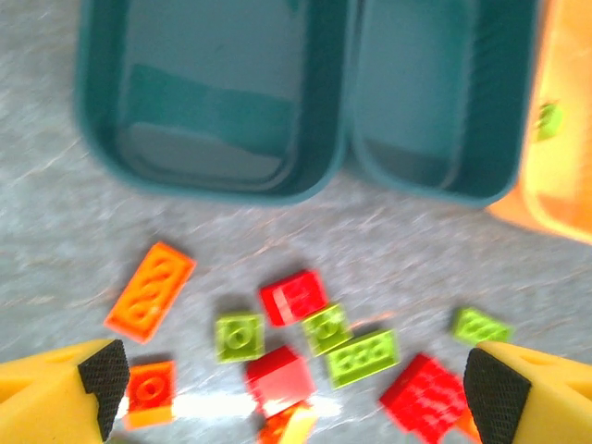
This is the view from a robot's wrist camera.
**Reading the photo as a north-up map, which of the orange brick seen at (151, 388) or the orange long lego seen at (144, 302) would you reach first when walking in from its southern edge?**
The orange brick.

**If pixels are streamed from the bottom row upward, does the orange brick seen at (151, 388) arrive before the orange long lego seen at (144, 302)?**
Yes.

